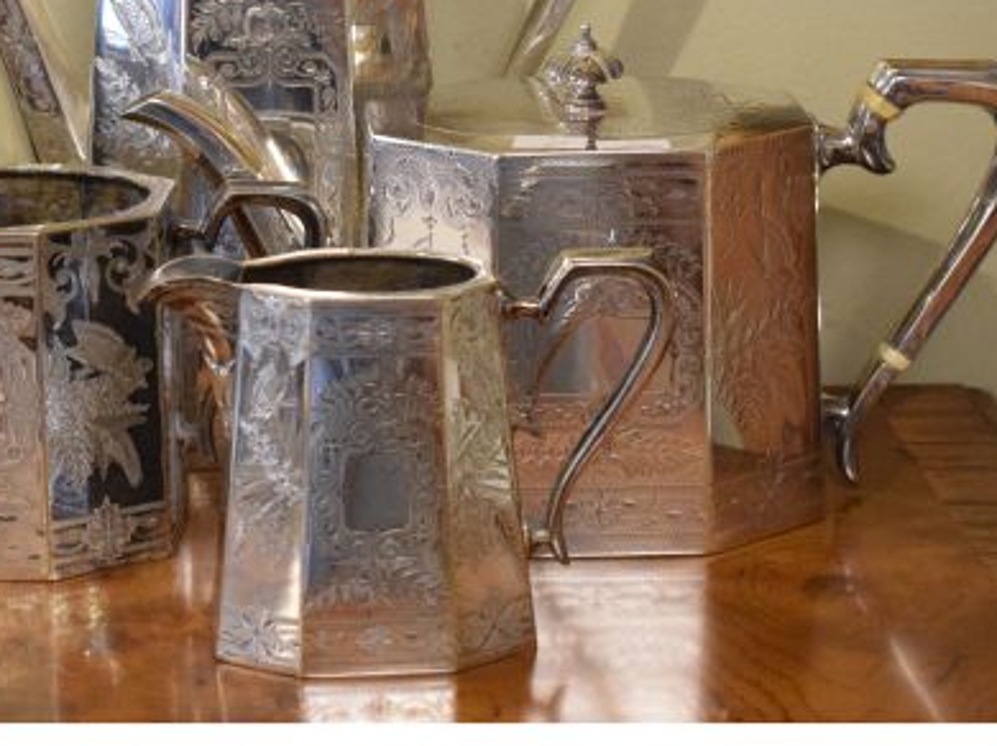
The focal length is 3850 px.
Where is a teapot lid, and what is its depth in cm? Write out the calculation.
Pixel: (599, 108)
Opposite edges: (430, 108), (803, 113)
Size in pixels = √((803 - 430)² + (113 - 108)²) = 373 px
Actual size ≈ 12.0 cm
Depth = focal length × actual size / size in pixels = 3850 × 12.0 / 373 = 123.9 cm
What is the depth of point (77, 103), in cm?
133.6
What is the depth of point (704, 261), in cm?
121.9
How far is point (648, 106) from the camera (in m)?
1.257
